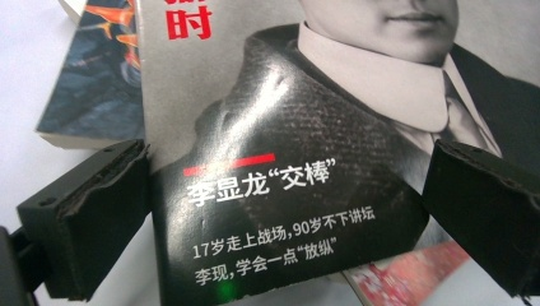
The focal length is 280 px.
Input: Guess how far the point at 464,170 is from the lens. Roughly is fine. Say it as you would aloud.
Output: Seven centimetres.
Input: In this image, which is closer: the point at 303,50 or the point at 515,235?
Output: The point at 515,235.
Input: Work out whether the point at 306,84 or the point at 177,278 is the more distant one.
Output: The point at 306,84.
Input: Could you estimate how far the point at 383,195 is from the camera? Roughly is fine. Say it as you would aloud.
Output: Nine centimetres.
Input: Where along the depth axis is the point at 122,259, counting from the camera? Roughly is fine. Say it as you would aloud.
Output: Eleven centimetres.
